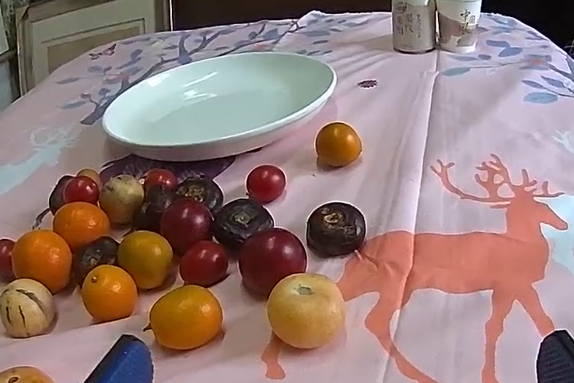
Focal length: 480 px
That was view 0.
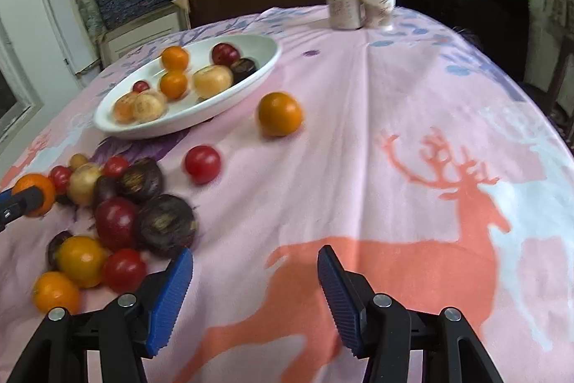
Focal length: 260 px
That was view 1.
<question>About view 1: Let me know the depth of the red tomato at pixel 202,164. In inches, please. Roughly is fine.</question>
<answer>7</answer>
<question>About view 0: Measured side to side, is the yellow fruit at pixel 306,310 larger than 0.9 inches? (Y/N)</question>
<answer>Y</answer>
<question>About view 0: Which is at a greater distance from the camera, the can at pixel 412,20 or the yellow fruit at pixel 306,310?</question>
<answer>can</answer>
